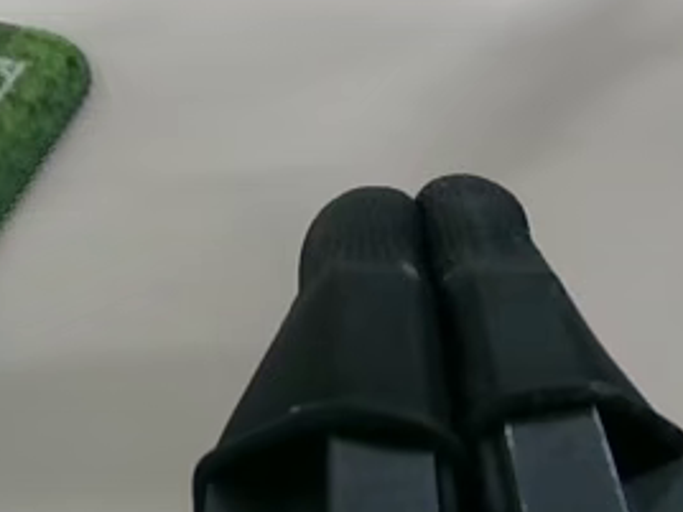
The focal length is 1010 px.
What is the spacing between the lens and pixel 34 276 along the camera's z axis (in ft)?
0.498

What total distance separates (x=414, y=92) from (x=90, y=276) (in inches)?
3.00

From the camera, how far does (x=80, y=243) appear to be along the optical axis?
0.158 meters

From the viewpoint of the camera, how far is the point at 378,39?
0.684 feet

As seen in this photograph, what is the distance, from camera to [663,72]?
8.24 inches

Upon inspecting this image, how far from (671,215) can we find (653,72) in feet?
0.147

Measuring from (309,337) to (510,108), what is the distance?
0.434ft

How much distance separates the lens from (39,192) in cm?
16.6

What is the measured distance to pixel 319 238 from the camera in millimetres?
88

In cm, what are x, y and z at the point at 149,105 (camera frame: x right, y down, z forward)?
(-3.6, -2.8, 18.5)

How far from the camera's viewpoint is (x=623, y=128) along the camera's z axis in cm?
19.4

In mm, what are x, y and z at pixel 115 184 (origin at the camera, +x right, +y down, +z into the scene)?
(-38, -12, 169)

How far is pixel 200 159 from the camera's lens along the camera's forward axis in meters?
0.175

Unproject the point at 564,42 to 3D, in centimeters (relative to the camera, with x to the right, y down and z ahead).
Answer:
(4.8, -4.6, 21.4)

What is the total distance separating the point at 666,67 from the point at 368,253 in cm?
15.2

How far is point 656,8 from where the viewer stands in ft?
0.746

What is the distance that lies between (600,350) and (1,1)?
17.1cm
